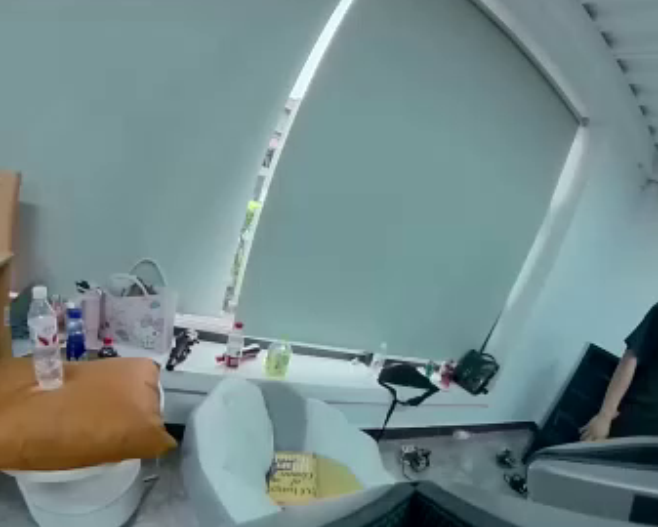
(1) Check if the book near (291, 477) is closer to camera than the spot at (471, 321).
(A) No
(B) Yes
Solution: B
(2) whats closer to the camera the spot at (190, 344) or the spot at (510, 436)
(A) the spot at (510, 436)
(B) the spot at (190, 344)
Solution: B
(3) Can you estimate how far the book near (291, 477) is from the spot at (286, 375)?
(A) 3.71 m
(B) 1.00 m
(C) 0.52 m
(D) 1.92 m
Solution: C
